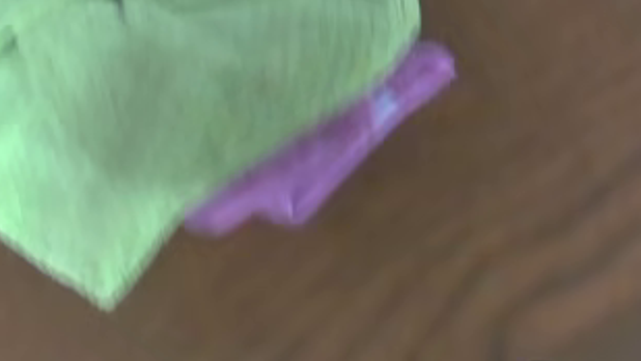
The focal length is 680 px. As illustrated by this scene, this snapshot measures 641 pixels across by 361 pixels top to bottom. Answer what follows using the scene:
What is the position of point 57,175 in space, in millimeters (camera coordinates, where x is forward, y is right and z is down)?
(286, -117, -2)

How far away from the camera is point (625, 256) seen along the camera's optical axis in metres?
0.326

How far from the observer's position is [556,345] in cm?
30.9

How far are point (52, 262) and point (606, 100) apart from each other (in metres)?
0.272

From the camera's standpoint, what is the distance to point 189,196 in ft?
0.919

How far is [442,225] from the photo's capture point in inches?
12.79

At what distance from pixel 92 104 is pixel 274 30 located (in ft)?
0.294

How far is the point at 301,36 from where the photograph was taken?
0.306m

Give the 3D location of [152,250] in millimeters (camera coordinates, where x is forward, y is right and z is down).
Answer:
(309, -79, 33)

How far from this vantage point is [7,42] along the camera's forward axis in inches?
11.76

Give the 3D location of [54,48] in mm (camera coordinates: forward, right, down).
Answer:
(293, -122, -61)

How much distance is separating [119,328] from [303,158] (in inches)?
4.48

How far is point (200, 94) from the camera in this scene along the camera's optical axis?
282mm

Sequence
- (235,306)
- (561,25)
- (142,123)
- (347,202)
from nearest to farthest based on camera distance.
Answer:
1. (142,123)
2. (235,306)
3. (347,202)
4. (561,25)

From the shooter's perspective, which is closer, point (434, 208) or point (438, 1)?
point (434, 208)

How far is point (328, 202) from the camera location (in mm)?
324

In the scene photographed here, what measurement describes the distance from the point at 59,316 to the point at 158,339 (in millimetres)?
48

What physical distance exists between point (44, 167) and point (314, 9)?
5.70 inches

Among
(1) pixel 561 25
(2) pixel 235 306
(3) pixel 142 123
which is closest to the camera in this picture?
(3) pixel 142 123

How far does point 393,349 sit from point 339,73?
122 millimetres

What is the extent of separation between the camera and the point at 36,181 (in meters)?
0.288

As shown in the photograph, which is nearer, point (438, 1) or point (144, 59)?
point (144, 59)

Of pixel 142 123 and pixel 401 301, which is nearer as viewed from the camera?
pixel 142 123
